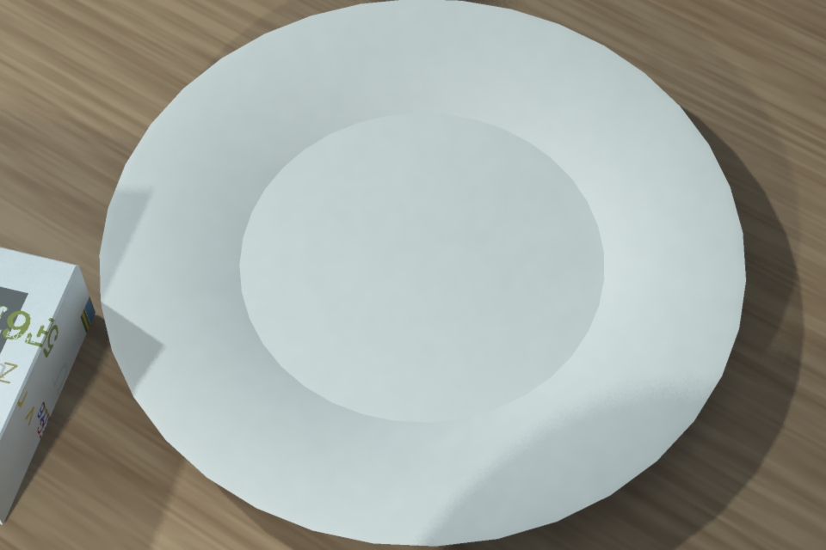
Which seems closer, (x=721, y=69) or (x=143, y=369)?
(x=143, y=369)

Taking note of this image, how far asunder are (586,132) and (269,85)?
126 millimetres

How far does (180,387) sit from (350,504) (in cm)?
7.6

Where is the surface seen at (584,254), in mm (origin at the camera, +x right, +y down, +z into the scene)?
(64, -8, 599)

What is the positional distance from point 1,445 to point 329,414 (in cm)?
11.3

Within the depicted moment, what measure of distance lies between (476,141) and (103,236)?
0.149 metres

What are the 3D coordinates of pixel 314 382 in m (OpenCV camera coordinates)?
(-0.035, 0.039, 0.571)

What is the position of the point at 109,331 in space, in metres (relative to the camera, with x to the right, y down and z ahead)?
(-0.109, 0.020, 0.571)

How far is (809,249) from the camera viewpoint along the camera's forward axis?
0.604 m

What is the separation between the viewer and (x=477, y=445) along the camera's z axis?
0.553 metres

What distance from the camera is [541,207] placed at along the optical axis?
2.001 ft

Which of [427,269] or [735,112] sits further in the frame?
[735,112]

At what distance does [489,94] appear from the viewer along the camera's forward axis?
63.4 centimetres

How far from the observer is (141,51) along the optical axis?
65.7 centimetres

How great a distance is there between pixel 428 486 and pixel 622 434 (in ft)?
0.229

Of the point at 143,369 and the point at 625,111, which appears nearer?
the point at 143,369

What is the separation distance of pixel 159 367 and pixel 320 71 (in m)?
0.145

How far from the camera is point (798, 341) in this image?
58.3 cm

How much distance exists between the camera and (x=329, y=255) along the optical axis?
0.599 m

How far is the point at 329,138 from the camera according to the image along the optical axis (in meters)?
0.628

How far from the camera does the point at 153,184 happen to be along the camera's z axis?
0.606 meters
